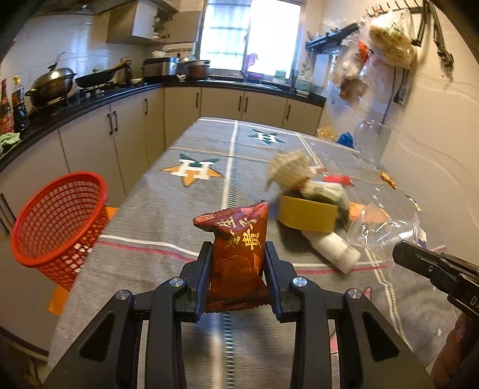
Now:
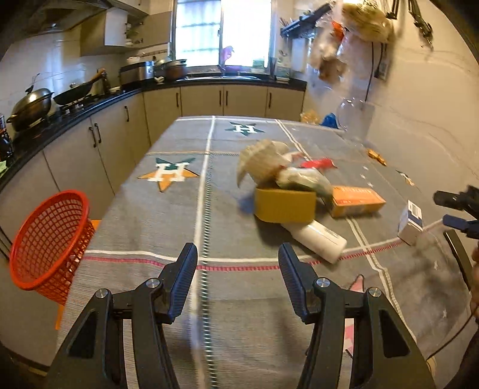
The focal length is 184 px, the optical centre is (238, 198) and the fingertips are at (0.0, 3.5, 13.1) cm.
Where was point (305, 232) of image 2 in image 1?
[323, 242]
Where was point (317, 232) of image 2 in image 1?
[334, 243]
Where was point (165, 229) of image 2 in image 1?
[188, 223]
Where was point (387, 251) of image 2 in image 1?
[393, 268]
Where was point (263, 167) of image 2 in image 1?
[292, 176]
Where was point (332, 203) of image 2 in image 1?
[347, 218]
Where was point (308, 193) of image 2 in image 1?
[331, 205]
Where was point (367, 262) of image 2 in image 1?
[375, 276]
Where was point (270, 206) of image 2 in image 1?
[294, 214]
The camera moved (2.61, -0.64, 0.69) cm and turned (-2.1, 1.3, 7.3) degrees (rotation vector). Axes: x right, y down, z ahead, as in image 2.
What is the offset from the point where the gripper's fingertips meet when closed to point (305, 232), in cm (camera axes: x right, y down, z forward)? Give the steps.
Match in image 1: (323, 242)
Lens distortion: too large to triangulate
Depth: about 18.3 cm
Right of the camera: about 7.1 cm
Down from the camera: about 3.5 cm
Offset = (right, down, depth) - fingertips = (7.1, 3.5, 18.3) - (0.0, 3.5, 13.1) = (7.1, 0.0, 5.2) cm
Between the fingers? no
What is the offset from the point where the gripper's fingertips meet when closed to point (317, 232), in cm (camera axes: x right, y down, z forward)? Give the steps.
Match in image 1: (334, 243)
Lens distortion: too large to triangulate
Depth: about 17.7 cm
Right of the camera: about 8.2 cm
Down from the camera: about 3.5 cm
Offset = (right, down, depth) - fingertips = (8.2, 3.5, 17.7) - (0.0, 3.5, 13.1) = (8.2, 0.0, 4.6) cm
Between the fingers? no
